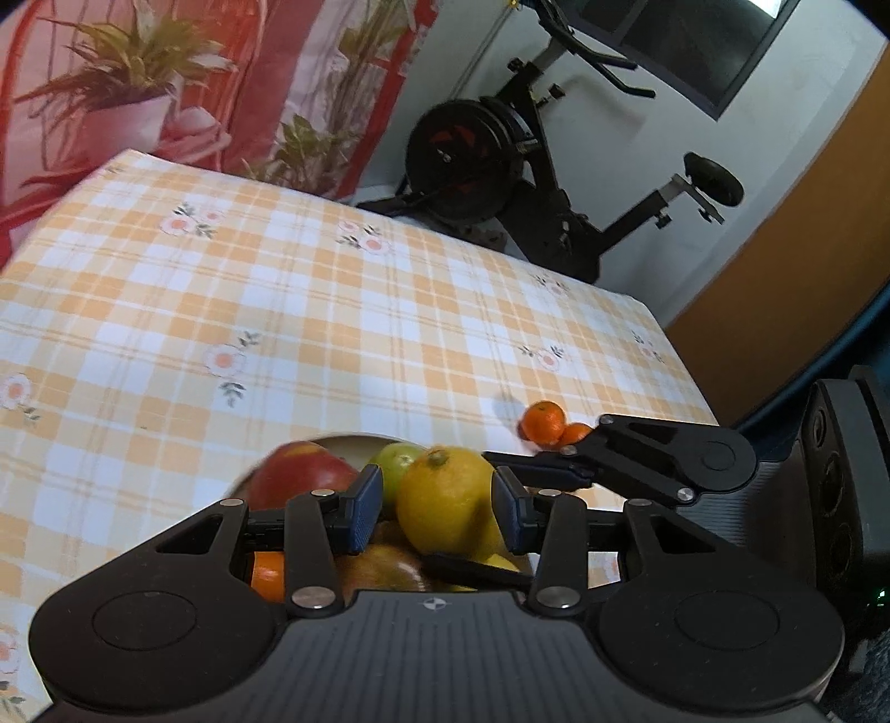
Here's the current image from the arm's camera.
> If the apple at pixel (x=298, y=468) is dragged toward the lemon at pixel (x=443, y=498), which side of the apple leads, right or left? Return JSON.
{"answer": "right"}
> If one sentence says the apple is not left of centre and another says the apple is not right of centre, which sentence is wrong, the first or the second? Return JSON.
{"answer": "the first"}
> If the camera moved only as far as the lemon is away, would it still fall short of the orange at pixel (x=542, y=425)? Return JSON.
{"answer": "yes"}
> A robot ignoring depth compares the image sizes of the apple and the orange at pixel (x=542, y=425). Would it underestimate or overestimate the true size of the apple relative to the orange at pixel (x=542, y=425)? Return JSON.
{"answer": "overestimate"}
